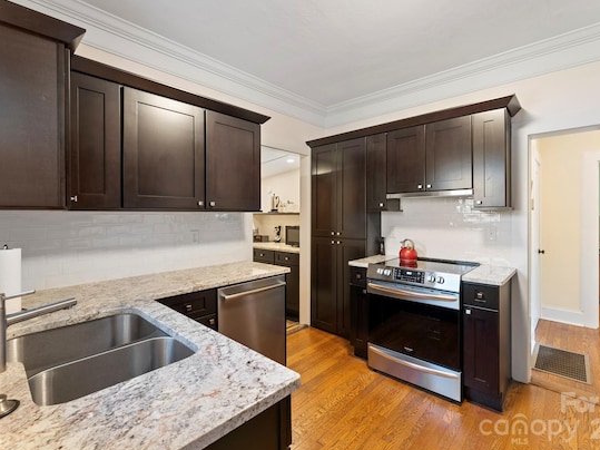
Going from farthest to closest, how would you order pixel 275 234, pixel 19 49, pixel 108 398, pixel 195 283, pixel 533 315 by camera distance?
pixel 275 234 > pixel 533 315 > pixel 195 283 > pixel 19 49 > pixel 108 398

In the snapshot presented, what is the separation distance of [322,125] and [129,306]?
3.09 meters

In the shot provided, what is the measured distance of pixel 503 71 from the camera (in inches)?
98.8

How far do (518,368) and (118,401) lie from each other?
293 cm

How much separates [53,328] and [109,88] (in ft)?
4.73

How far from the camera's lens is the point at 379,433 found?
6.47 feet

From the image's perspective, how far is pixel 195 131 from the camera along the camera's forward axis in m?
2.39

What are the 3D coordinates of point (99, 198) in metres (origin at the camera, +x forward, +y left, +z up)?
(1.99, 1.25, 0.17)

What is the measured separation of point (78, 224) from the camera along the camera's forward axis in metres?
2.20

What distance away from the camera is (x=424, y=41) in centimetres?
230

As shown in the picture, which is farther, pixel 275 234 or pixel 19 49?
pixel 275 234

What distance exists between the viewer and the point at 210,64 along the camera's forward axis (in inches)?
108

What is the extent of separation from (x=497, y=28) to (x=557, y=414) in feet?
9.13

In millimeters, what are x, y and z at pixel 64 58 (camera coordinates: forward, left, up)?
(1587, 1173, 835)

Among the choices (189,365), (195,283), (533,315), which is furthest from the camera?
(533,315)

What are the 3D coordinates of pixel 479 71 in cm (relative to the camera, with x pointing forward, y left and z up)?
(263, -164, 139)

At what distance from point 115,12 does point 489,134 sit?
286 cm

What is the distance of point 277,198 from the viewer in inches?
209

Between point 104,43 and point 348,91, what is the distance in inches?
87.5

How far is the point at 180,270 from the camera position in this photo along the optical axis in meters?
2.67

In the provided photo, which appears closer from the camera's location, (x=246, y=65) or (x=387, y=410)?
(x=387, y=410)

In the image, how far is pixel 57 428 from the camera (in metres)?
0.70
